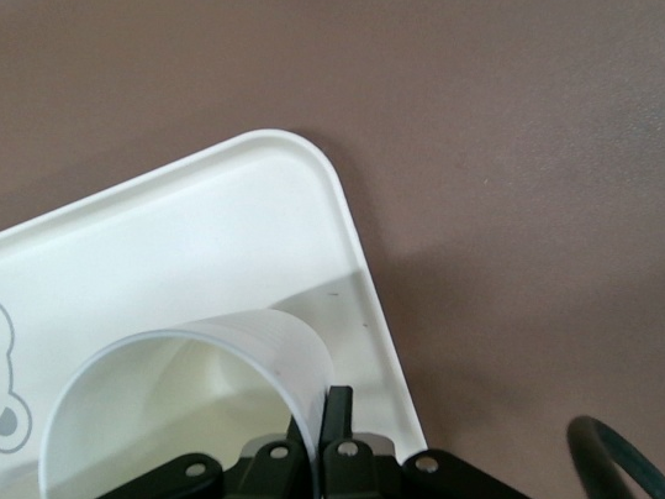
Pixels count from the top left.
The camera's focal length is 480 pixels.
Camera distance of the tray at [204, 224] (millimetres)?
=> 224
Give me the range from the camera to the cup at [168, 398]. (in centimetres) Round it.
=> 19
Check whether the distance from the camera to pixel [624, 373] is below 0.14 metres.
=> no
